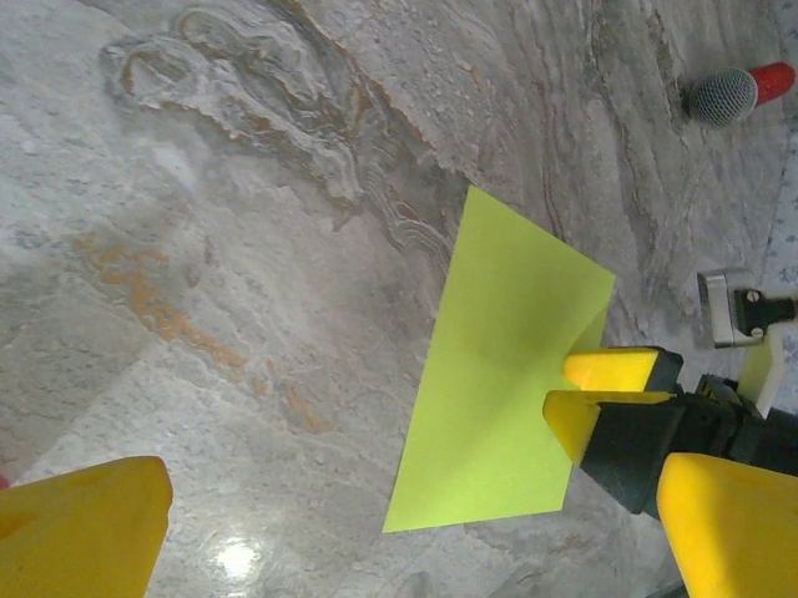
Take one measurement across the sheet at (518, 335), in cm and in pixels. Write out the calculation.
Real span ≈ 19.0 cm
Opposite edges: (472, 521), (544, 231)
Span in pixels = √((544 − 472)² + (521 − 231)²) = 299 px
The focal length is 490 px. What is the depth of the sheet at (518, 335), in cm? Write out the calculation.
Depth = focal length × real span / span in pixels = 490 × 19.0 / 299 = 31.1 cm
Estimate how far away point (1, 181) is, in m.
0.14
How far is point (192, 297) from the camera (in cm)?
17.5
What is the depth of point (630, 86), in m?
0.37
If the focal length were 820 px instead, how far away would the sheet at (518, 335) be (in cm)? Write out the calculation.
Depth = focal length × real span / span in pixels = 820 × 19.0 / 299 = 52.1 cm
